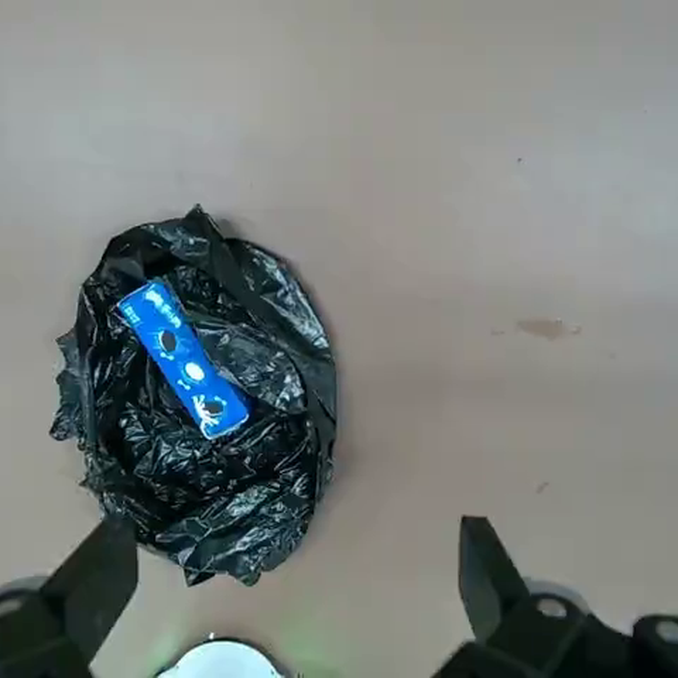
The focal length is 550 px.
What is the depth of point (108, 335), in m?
0.601
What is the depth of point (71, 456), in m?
0.666
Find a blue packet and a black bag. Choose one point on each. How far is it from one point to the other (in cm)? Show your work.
Blue packet: pixel (216, 406), depth ≈ 58.7 cm
Black bag: pixel (225, 504), depth ≈ 62.9 cm
Offset in the image plane ≈ 11.8 cm
Depth offset = 62.9 - 58.7 = 4.2 cm
Straight-line distance = √(offset in the image plane² + depth offset²) = √(11.8² + 4.2²) = 12.5 cm
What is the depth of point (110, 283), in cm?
56.9
